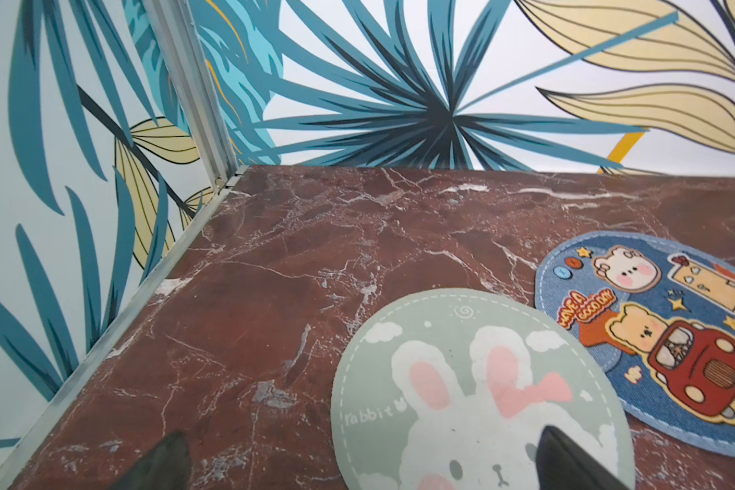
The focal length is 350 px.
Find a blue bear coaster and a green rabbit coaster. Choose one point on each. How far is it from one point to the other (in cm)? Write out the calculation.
Blue bear coaster: at (702, 344), depth ~ 24.4 cm
Green rabbit coaster: at (458, 419), depth ~ 21.8 cm
Offset in the image plane ~ 18.1 cm
Depth offset = 24.4 - 21.8 = 2.6 cm
Total distance = sqrt(offset in the image plane**2 + depth offset**2) = sqrt(18.1**2 + 2.6**2) = 18.3 cm
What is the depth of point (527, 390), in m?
0.229
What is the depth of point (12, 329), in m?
0.269
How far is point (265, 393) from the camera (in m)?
0.241
